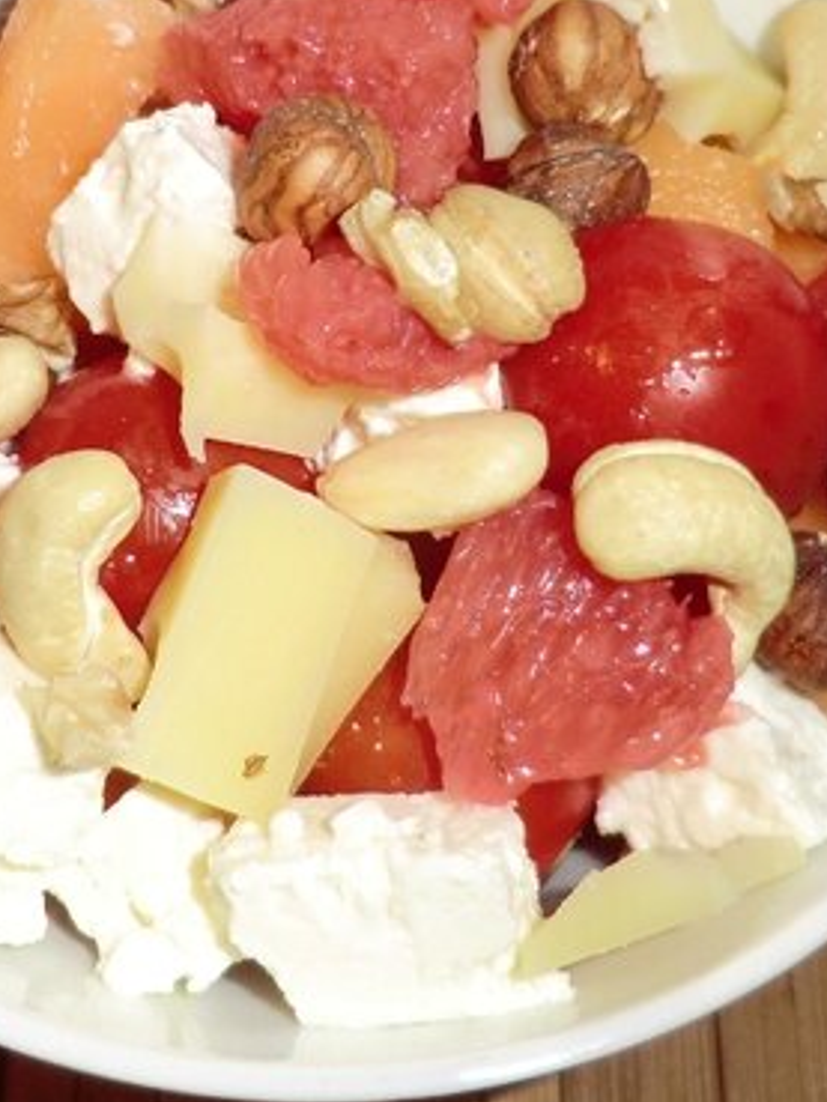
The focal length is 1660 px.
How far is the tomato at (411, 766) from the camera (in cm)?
15.5
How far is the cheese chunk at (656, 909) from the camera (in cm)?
15.5
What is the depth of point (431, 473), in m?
0.158
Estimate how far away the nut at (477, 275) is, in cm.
14.6
